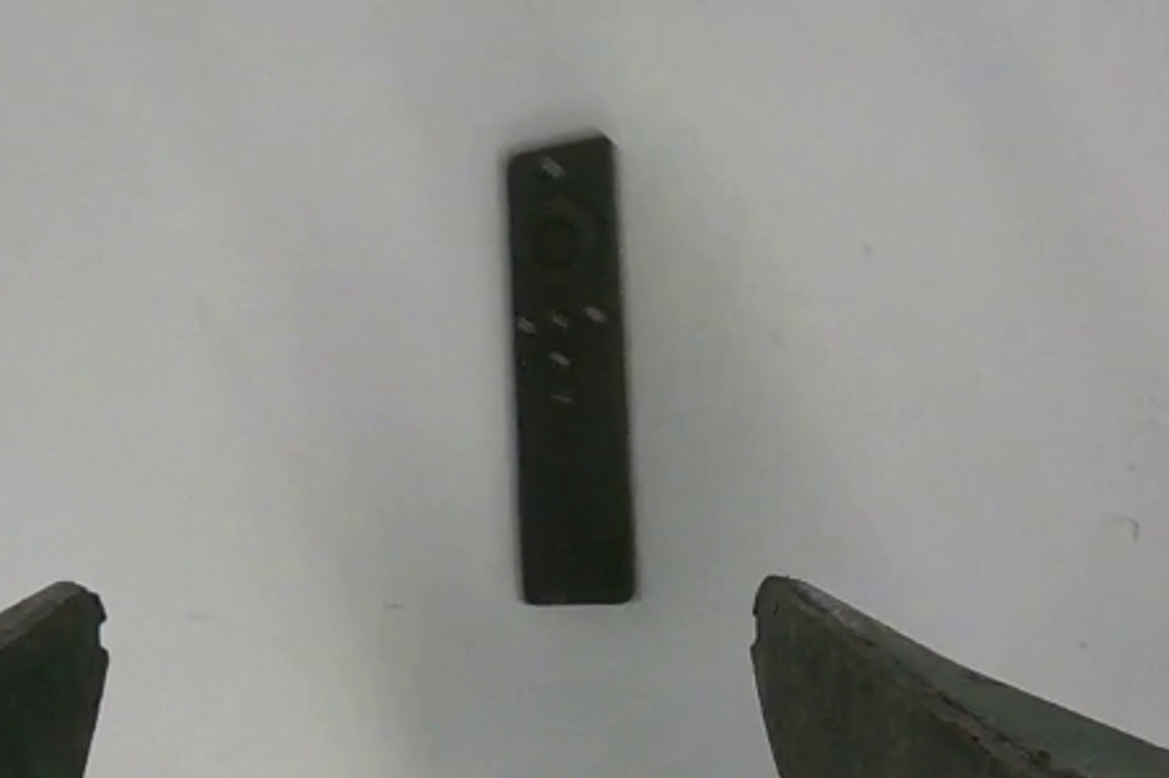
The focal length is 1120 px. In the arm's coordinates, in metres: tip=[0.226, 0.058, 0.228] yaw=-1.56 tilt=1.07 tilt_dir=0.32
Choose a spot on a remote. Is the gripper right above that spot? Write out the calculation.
Remote: at (562, 189)
Going straight down, the gripper lands at: (772, 600)
Gap right in the image ~ -0.063 m
Gap up in the image ~ 0.137 m
Image right, in the arm's axes = (cos(yaw), sin(yaw)) = (cos(-1.56), sin(-1.56)) = (0.011, -1.000)
Image up, in the arm's axes = (-sin(yaw), cos(yaw)) = (1.000, 0.011)
Move = gap right * image right + gap up * image up = -0.063 * (0.011, -1.000) + 0.137 * (1.000, 0.011) = (0.136, 0.065) m
Target = tip + move = (0.226, 0.058) + (0.136, 0.065) = (0.362, 0.123) m
Distance to move = sqrt(0.136**2 + 0.065**2) = 0.151 m
Lined up (within 0.02 m)? 0.151 >= 0.02, so no
